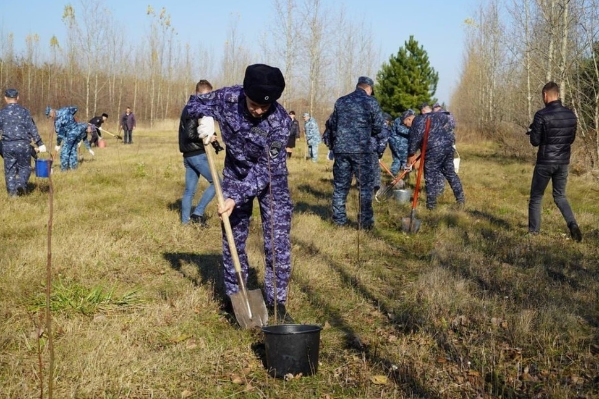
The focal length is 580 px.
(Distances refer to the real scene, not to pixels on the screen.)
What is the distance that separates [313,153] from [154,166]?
630cm

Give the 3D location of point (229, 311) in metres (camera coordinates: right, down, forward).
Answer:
(-0.59, 0.95, 4.95)

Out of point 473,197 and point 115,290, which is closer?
point 115,290

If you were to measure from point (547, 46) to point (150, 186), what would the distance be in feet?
47.5

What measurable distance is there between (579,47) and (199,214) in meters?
12.2

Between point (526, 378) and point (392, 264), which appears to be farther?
point (392, 264)

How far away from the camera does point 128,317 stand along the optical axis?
15.4 ft

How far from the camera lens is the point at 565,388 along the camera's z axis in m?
3.65

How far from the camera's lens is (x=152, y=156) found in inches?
808

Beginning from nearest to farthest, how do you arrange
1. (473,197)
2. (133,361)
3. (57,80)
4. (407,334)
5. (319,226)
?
(133,361)
(407,334)
(319,226)
(473,197)
(57,80)

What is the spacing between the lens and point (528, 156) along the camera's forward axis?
22.3 metres

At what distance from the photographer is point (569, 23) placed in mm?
15967

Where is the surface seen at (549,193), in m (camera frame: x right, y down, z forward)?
(5.60, -0.15, 12.99)

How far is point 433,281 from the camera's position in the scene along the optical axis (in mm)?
5922

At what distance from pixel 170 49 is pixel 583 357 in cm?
5248

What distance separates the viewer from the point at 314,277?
6.02 metres

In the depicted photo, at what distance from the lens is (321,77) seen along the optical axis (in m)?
30.6

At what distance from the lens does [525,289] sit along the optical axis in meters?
5.85

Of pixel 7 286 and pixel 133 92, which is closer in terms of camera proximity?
pixel 7 286

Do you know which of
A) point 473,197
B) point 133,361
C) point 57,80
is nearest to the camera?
point 133,361

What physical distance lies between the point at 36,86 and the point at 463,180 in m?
47.6

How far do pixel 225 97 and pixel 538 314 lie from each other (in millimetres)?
3188

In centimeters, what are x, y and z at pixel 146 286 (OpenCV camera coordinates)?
(-148, 84, 563)
